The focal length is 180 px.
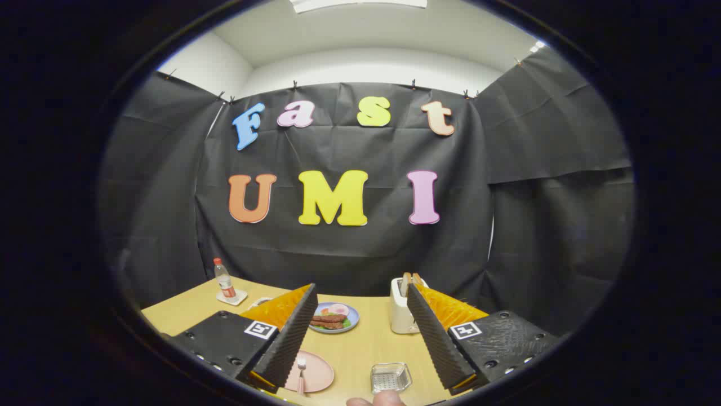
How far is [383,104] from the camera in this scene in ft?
3.042

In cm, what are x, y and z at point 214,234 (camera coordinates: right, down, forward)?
(-93.3, 19.8, 80.7)

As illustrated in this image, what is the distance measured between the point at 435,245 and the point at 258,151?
44.97 inches

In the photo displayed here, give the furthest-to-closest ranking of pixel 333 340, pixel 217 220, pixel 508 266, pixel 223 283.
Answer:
1. pixel 217 220
2. pixel 508 266
3. pixel 223 283
4. pixel 333 340

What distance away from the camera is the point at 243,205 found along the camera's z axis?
854 millimetres

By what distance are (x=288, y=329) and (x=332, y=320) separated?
1.806 ft

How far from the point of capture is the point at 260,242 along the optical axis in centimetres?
83.9

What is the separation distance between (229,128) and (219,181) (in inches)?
17.83

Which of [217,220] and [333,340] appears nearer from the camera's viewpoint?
[333,340]

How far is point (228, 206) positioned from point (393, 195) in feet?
3.108

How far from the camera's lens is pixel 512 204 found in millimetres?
649

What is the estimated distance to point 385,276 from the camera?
2.756ft

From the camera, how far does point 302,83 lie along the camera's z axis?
2.963 feet

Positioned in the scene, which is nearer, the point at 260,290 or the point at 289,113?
the point at 260,290

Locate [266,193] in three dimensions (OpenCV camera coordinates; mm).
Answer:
(-535, -80, 869)

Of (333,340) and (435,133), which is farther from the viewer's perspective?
(435,133)

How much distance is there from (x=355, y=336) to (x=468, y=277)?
659mm

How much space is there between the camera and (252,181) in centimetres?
87.0

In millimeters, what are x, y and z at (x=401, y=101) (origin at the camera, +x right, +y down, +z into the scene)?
(223, -753, 939)

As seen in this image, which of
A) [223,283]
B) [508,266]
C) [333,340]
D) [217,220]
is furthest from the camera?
[217,220]

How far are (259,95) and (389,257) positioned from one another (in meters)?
1.497

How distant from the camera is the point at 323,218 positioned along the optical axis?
872 mm

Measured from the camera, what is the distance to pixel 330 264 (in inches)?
33.02
